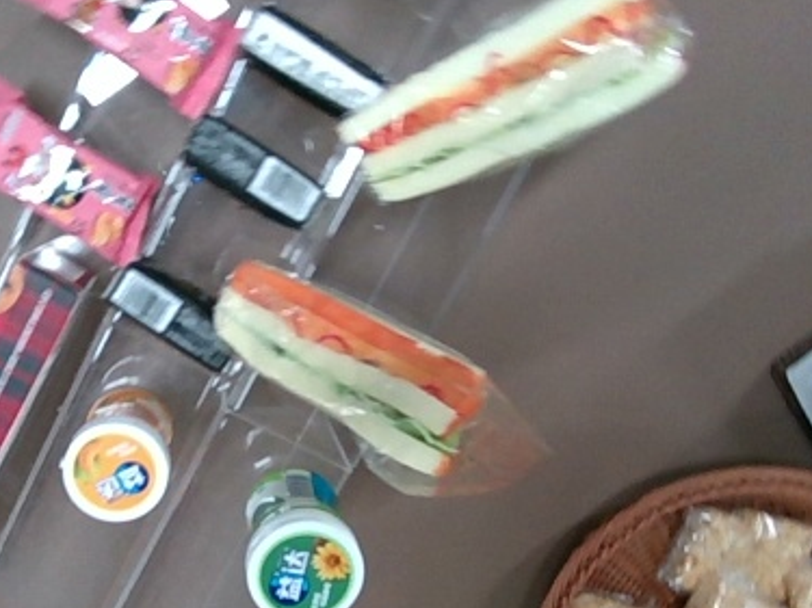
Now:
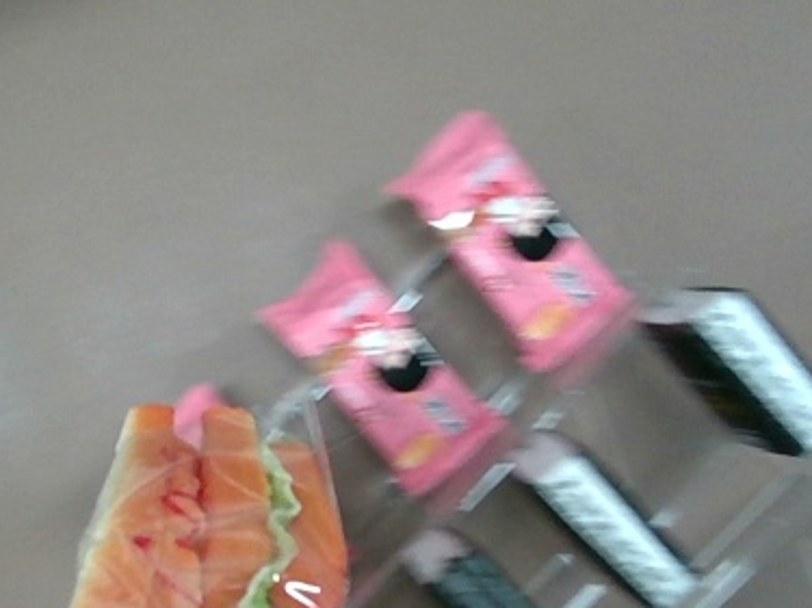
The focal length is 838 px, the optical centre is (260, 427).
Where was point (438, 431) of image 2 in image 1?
[188, 53]
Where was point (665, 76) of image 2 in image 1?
out of view
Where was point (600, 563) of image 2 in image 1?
[309, 98]
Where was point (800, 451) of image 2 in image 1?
out of view
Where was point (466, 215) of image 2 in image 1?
out of view
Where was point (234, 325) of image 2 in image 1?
[16, 26]
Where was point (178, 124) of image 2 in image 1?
out of view
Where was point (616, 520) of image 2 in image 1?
[314, 57]
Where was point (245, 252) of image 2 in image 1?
out of view
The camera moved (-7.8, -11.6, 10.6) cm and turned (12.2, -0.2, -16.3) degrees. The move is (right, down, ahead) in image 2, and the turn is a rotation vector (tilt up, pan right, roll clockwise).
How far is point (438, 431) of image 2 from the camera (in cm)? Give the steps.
In image 1: (188, 53)
Lens distortion: small
With the camera's turn undone = (188, 53) rotated by (-12.2, 0.2, 16.3) degrees = (272, 245)
Disparity in y = 245 − 431 = -186 px
Pixels from centre = 245 − 427 = -182 px
Depth = (focal length × move down − pixels from centre × move ahead) ÷ disparity = (838 × (-11.6) − (-182) × 10.6) ÷ (-186) = (-9720.8 − (-1929.2)) ÷ (-186) = -7791.6 ÷ (-186) = 41.9 cm
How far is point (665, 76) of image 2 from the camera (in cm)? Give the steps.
In image 1: out of view, so can't triangulate
Depth by eye ≈ 45.7 cm
